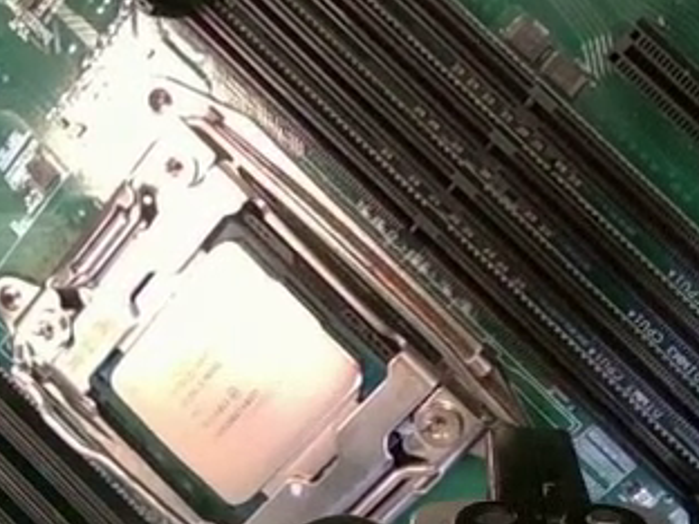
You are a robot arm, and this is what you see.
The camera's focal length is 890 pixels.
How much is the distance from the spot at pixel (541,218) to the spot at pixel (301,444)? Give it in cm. 6.4cm
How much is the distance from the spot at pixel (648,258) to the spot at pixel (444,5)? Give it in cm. 5.6cm
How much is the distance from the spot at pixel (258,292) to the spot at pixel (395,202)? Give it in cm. 3.1cm
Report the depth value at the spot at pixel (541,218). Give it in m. 0.152m
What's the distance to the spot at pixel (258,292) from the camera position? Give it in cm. 16.9cm
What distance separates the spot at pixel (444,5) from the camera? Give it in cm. 14.9cm
